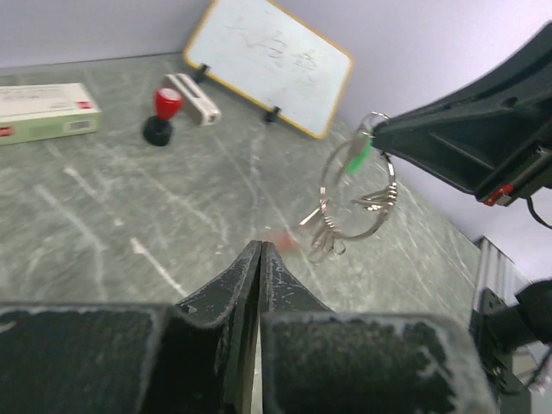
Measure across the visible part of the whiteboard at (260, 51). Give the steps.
True size ≈ 29.9 cm
Edge pixels: (202, 18), (340, 97)
Size in the image = sqrt((340 - 202)^2 + (97 - 18)^2) = 159 px
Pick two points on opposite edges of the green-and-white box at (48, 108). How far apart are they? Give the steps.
True size ≈ 6.3 cm
Edge pixels: (48, 85), (50, 137)
Size in the image = sqrt((50 - 48)^2 + (137 - 85)^2) = 52 px
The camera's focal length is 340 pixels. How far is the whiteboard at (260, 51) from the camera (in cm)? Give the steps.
Distance = focal length * true size / size in the image = 340 * 29.9 / 159 = 63.9 cm
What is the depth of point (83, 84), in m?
0.47
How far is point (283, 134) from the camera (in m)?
0.65
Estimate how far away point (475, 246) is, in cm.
75.9
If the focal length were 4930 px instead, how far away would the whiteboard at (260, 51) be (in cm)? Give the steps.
Distance = focal length * true size / size in the image = 4930 * 29.9 / 159 = 927.1 cm
